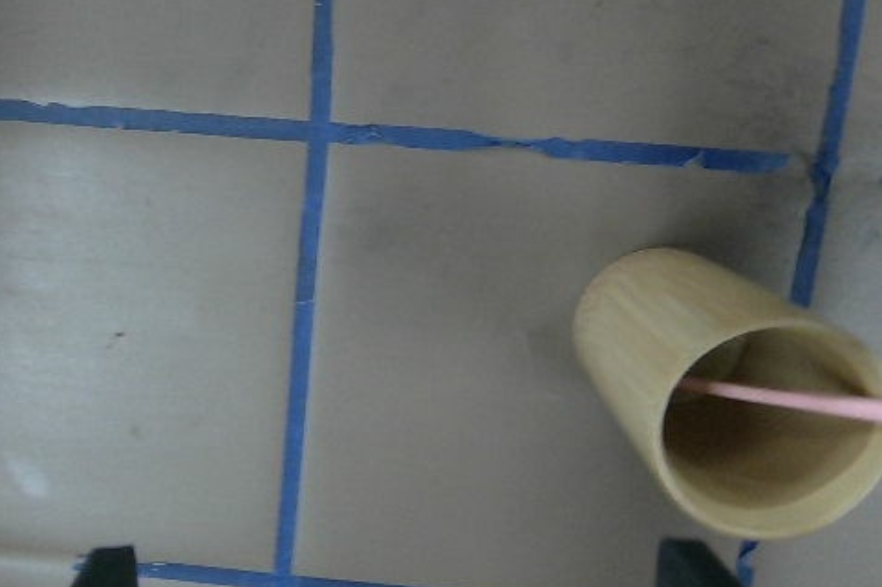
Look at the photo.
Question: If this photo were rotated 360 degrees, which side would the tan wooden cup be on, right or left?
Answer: right

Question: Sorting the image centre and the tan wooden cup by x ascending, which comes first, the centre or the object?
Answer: the centre

